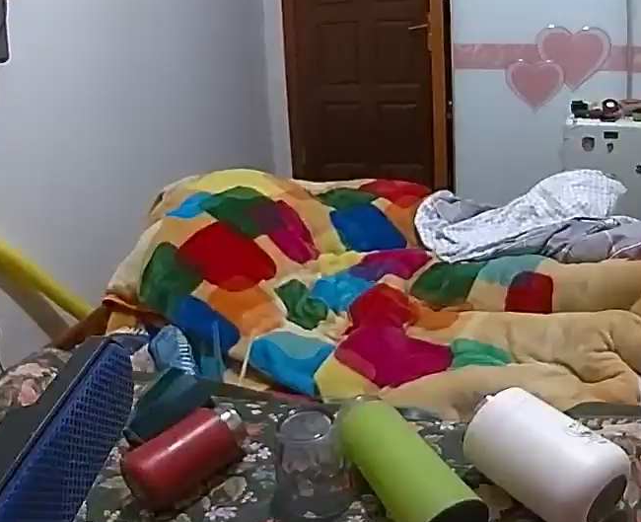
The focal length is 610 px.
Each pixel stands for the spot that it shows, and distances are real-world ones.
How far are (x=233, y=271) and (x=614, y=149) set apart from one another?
1410 millimetres

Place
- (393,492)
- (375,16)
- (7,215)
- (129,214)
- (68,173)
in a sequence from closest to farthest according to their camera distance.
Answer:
(393,492)
(7,215)
(68,173)
(129,214)
(375,16)

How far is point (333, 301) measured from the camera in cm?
109.7

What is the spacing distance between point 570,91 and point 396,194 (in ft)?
3.825

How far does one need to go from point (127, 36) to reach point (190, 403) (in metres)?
1.787

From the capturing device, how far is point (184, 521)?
51.7 cm

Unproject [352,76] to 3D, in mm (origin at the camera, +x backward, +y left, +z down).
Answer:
(-3014, -157, -938)

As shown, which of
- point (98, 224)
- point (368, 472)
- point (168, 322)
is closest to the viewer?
point (368, 472)

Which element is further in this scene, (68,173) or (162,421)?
(68,173)

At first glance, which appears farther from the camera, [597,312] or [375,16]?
[375,16]

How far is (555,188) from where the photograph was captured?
1.229m

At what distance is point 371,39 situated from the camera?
290.8 cm

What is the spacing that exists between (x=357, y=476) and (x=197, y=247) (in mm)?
642

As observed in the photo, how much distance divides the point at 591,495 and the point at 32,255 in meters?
1.681

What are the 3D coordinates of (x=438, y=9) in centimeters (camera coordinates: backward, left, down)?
(-215.6, -44.3, -95.5)

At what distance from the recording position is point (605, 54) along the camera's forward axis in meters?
2.015

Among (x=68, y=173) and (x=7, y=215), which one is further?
(x=68, y=173)

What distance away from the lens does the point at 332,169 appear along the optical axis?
3.253 meters

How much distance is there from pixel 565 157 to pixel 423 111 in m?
1.150

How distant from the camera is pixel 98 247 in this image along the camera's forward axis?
1.989m

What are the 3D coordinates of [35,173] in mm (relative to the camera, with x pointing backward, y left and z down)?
(-1680, 859, -237)

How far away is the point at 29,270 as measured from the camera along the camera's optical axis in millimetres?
1604

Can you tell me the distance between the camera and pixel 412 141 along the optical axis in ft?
9.935
